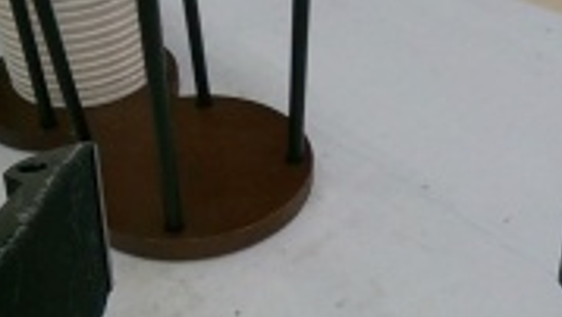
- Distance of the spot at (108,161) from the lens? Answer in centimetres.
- 30.3 cm
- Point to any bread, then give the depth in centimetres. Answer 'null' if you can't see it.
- null
